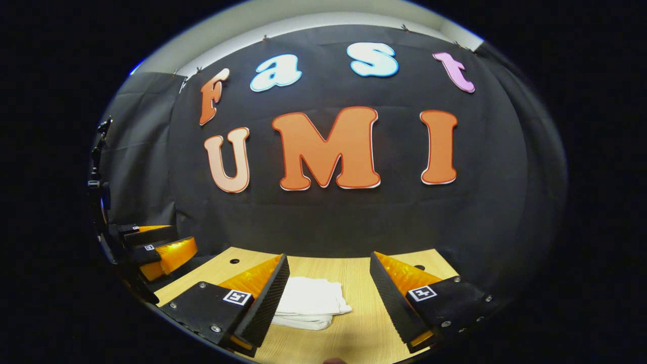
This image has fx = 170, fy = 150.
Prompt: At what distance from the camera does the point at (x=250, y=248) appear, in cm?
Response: 76.4 cm

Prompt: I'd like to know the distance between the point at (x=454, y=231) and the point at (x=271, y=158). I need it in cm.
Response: 92.3 cm

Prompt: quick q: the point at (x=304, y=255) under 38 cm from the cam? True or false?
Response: False

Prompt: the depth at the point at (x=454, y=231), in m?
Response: 0.574 m

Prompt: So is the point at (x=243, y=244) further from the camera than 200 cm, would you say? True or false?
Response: False

